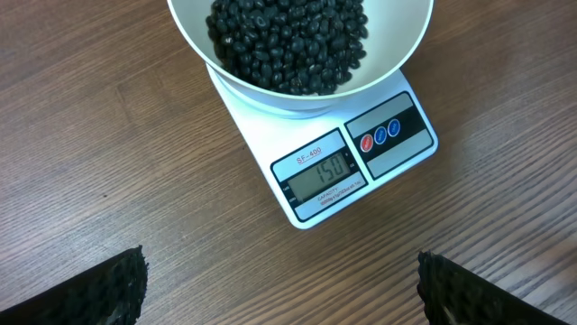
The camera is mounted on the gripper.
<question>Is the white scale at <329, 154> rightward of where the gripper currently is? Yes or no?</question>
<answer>Yes.</answer>
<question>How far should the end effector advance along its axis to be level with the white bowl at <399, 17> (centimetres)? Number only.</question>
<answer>16.5</answer>
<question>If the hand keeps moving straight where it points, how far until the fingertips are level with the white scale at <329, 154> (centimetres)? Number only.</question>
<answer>15.5</answer>
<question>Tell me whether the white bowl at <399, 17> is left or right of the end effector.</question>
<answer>right</answer>
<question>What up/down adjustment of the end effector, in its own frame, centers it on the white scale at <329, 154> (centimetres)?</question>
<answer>3.0 down</answer>
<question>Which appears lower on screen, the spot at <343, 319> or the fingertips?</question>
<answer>The spot at <343, 319>.</answer>
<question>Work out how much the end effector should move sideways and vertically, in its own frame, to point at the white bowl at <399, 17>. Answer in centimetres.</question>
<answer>8.0 right; 7.4 up</answer>
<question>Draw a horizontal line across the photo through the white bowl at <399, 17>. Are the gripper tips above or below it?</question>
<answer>Below.</answer>
